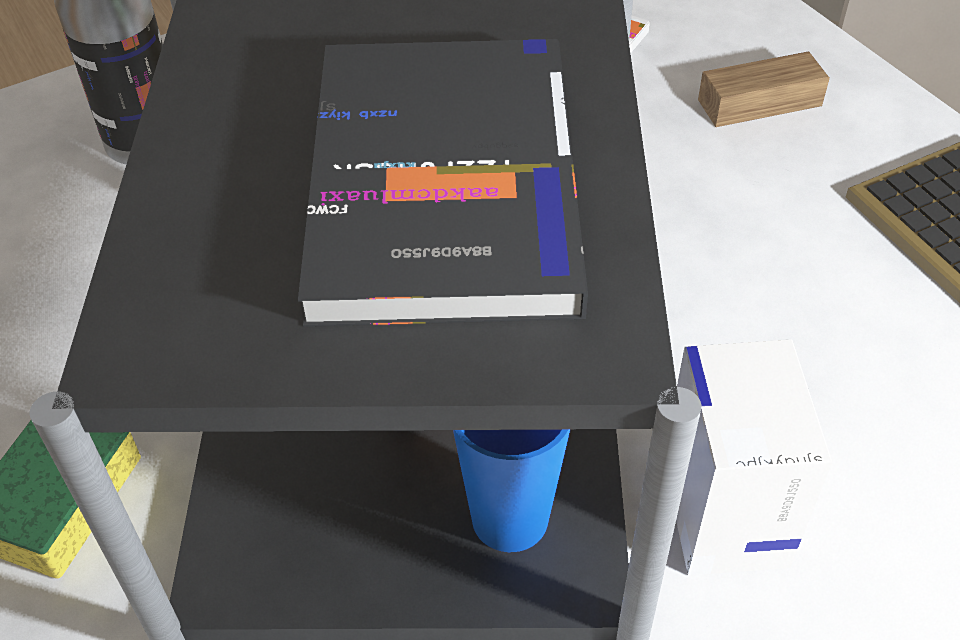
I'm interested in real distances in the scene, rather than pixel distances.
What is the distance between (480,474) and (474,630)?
103 millimetres

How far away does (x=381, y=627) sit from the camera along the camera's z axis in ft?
2.121

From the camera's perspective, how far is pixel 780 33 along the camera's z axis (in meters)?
1.038

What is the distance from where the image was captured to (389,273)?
20.07 inches

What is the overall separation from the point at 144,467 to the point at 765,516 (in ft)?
1.289

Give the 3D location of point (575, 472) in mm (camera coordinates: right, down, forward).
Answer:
(60, 96, 712)

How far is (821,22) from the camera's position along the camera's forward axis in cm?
104.8

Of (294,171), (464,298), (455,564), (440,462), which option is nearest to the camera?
(464,298)

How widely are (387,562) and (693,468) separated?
0.188m

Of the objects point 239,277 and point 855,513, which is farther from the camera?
point 855,513

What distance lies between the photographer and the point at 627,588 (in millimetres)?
602

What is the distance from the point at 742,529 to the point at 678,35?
547mm

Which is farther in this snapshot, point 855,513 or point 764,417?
point 855,513

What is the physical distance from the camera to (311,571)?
26.39 inches

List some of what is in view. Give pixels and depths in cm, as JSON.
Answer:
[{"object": "book", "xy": [442, 187], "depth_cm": 54.6}]

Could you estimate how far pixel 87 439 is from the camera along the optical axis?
19.79 inches

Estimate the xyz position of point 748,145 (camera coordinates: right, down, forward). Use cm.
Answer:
(22.2, -14.4, 93.8)

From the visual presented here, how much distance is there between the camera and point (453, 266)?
512mm
